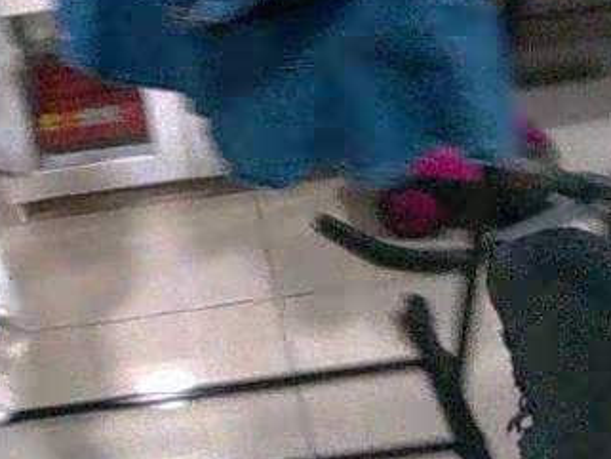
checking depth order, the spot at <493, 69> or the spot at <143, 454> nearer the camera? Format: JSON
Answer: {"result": "spot at <493, 69>"}
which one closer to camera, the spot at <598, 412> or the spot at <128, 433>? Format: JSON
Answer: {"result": "spot at <598, 412>"}
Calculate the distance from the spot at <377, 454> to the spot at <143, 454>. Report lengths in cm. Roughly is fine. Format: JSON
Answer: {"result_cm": 30}
